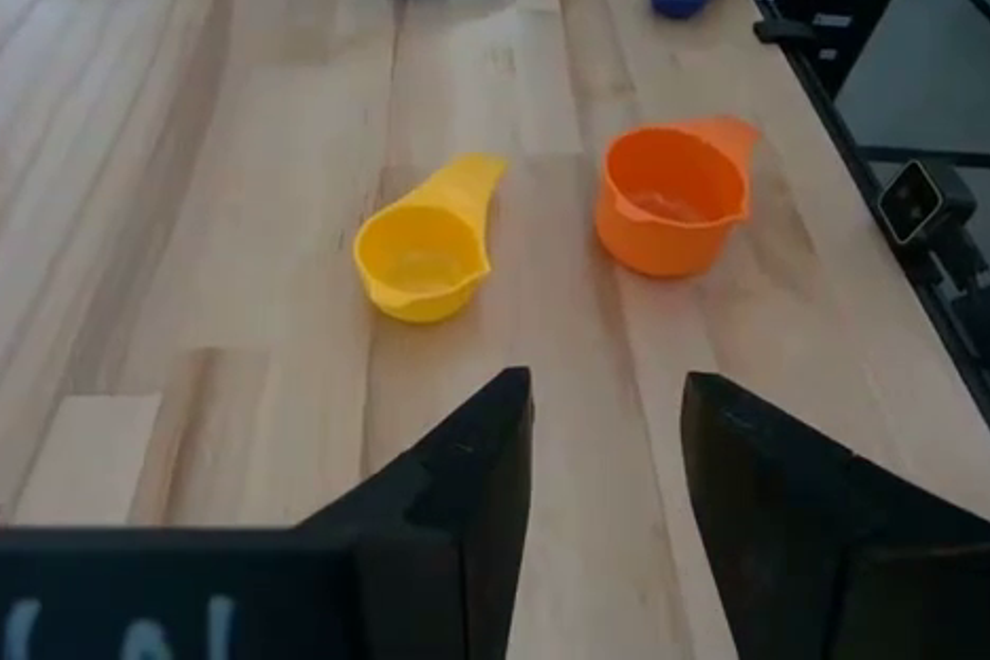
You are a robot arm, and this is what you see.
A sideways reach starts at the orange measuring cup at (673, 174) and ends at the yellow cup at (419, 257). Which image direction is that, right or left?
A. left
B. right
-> A.
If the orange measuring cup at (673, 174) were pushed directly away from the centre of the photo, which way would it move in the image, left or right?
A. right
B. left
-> A.
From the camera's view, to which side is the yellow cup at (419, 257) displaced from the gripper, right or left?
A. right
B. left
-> B.
